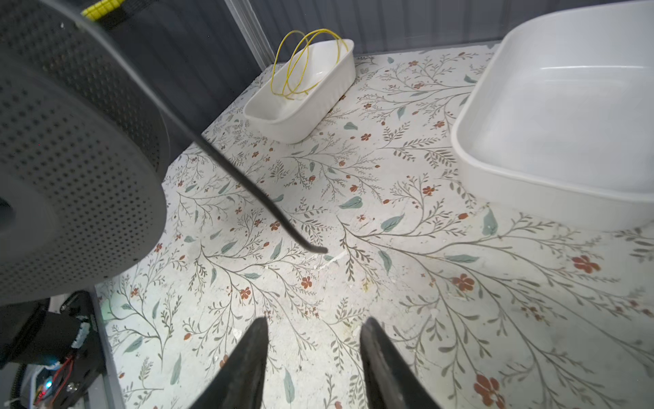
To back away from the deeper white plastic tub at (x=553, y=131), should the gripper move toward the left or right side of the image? left
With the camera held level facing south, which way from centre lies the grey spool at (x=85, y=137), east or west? east
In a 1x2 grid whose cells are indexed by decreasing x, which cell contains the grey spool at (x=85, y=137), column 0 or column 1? column 1
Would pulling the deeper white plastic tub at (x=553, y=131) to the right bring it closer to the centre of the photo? no
